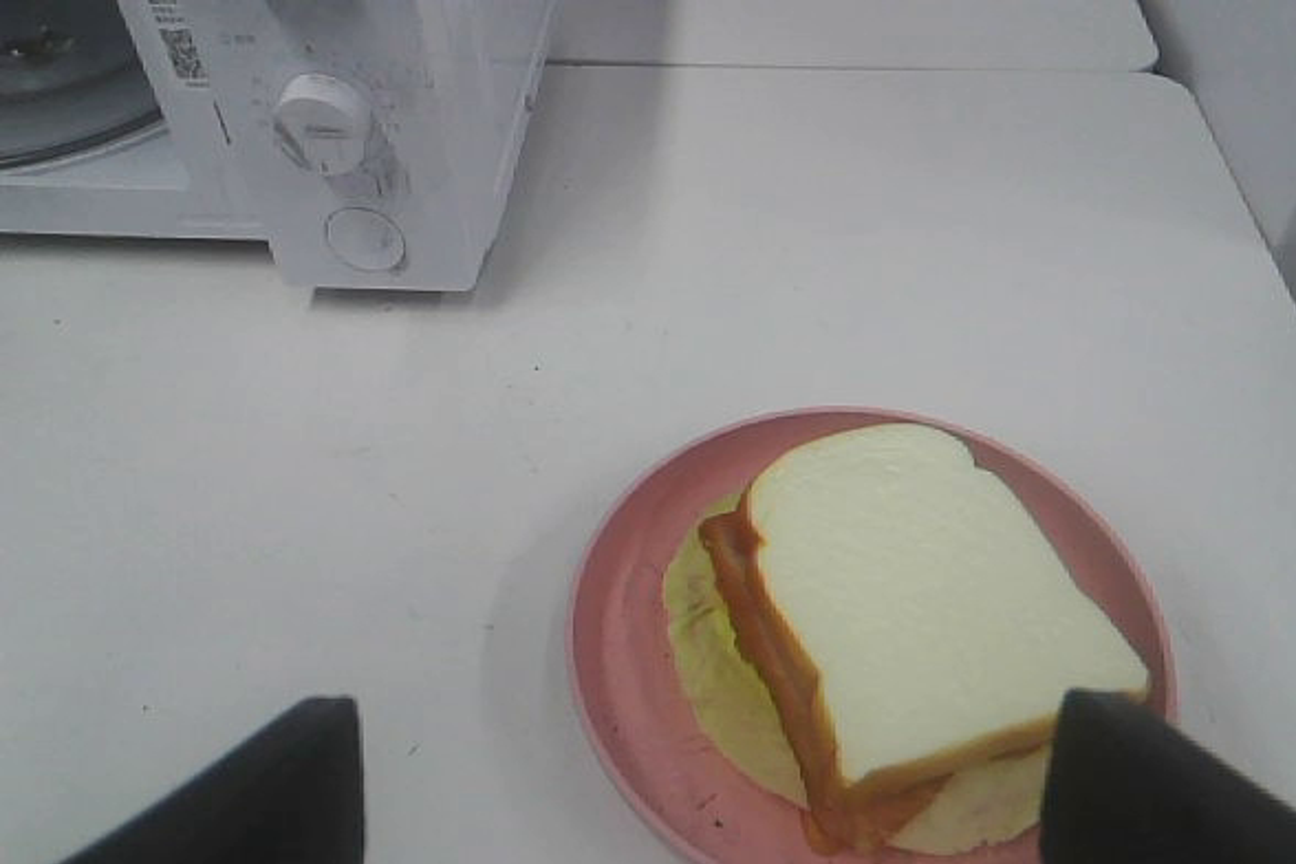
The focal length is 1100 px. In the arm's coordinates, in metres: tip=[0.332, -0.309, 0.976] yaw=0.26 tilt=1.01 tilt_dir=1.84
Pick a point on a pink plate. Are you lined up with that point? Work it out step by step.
Pink plate: pixel (629, 686)
Where the gripper would land if it went straight down: below the image
Error right in the image ≈ -0.022 m
Error up in the image ≈ 0.133 m
Image right, in the arm's axes = (cos(yaw), sin(yaw)) = (cos(0.26), sin(0.26)) = (0.966, 0.257)
Image up, in the arm's axes = (-sin(yaw), cos(yaw)) = (-0.257, 0.966)
Move = error right * image right + error up * image up = -0.022 * (0.966, 0.257) + 0.133 * (-0.257, 0.966) = (-0.055, 0.123) m
Goal = tip + move = (0.332, -0.309) + (-0.055, 0.123) = (0.277, -0.186) m
Length of the move = sqrt((-0.055)^2 + 0.123^2) = 0.135 m
Lined up (within 0.02 m)? 0.135 >= 0.02, so no
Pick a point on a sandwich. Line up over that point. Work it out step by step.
Sandwich: pixel (926, 620)
Where the gripper would land if it went straight down: below the image
Error right in the image ≈ 0.076 m
Error up in the image ≈ 0.135 m
Image right, in the arm's axes = (cos(yaw), sin(yaw)) = (cos(0.26), sin(0.26)) = (0.966, 0.257)
Image up, in the arm's axes = (-sin(yaw), cos(yaw)) = (-0.257, 0.966)
Move = error right * image right + error up * image up = 0.076 * (0.966, 0.257) + 0.135 * (-0.257, 0.966) = (0.039, 0.150) m
Goal = tip + move = (0.332, -0.309) + (0.039, 0.150) = (0.371, -0.159) m
Length of the move = sqrt(0.039^2 + 0.150^2) = 0.155 m
Lined up before the move (within 0.02 m)? 0.155 >= 0.02, so no
